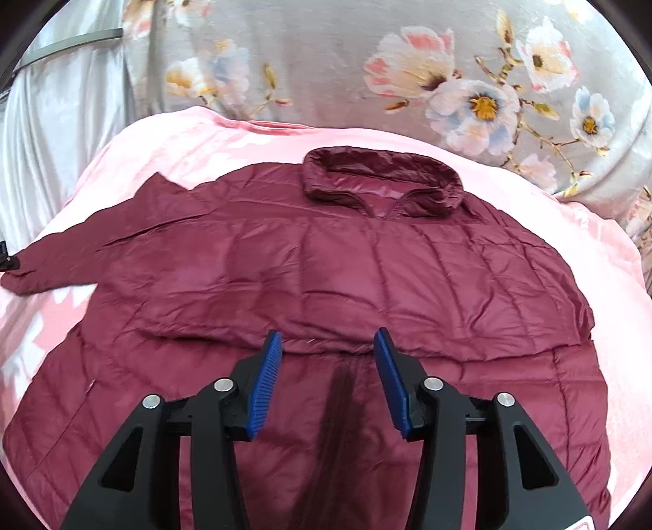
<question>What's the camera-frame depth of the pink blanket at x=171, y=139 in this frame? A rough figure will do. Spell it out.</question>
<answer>four hundred nineteen millimetres</answer>
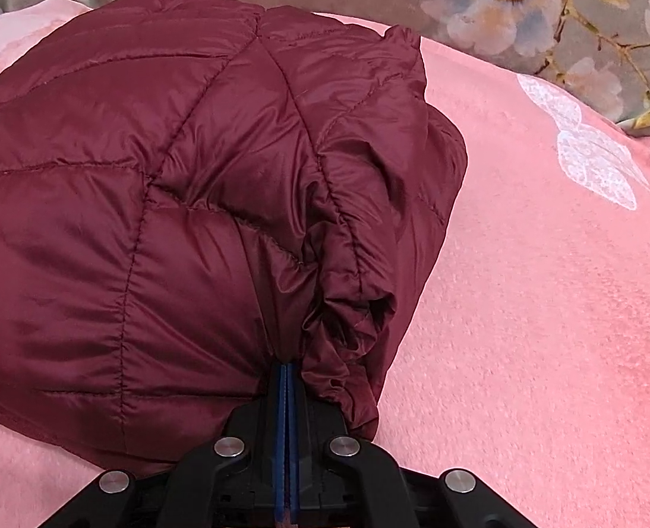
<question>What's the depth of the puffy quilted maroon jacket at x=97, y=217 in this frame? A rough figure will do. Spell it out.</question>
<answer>seventy-nine millimetres</answer>
